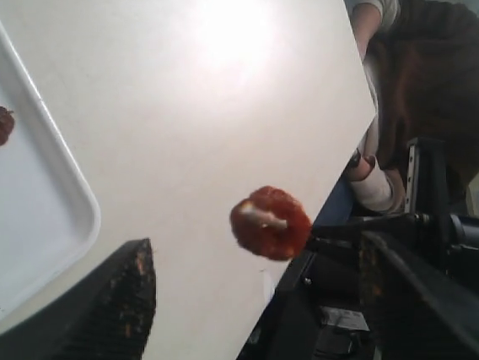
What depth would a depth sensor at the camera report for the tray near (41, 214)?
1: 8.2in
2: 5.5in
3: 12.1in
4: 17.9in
3

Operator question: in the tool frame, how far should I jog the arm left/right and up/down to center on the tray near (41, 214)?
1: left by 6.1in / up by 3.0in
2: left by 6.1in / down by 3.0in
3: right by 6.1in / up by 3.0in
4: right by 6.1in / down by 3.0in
2

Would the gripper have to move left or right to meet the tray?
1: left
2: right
1

